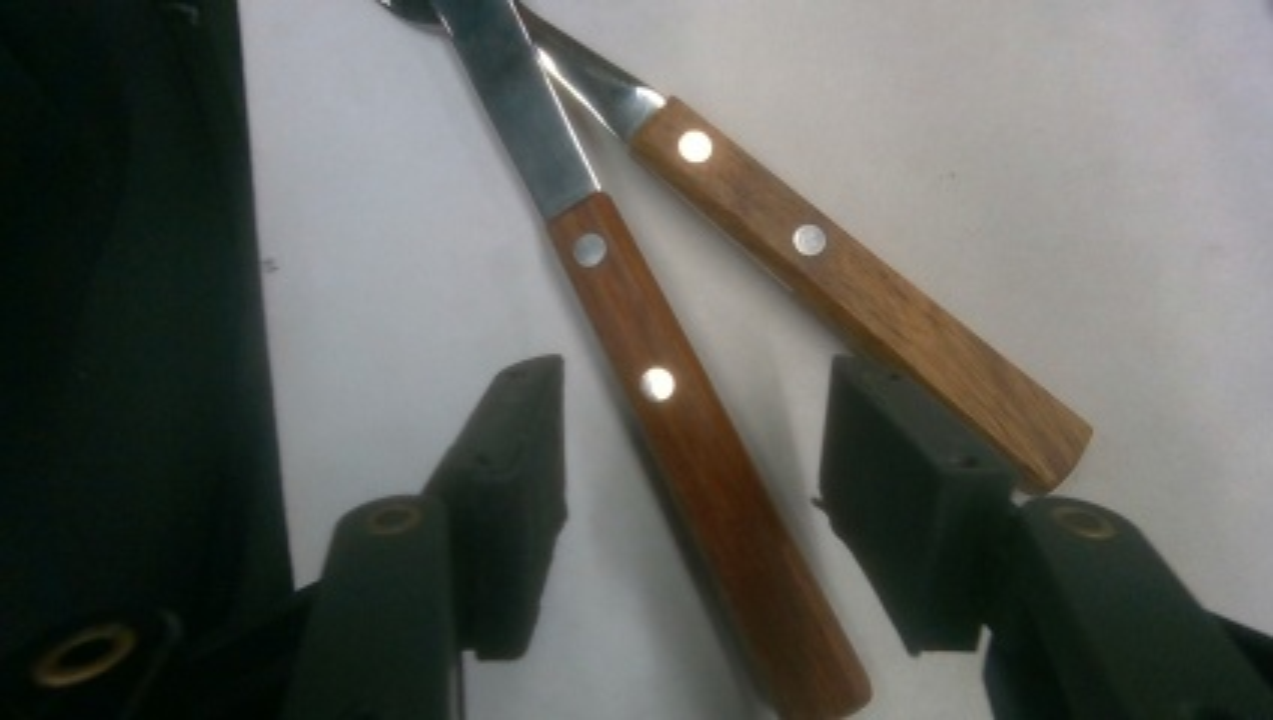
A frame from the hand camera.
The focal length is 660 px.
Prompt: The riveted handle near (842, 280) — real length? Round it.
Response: It comes to about 10 centimeters.

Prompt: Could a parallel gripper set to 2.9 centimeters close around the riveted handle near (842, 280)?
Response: yep

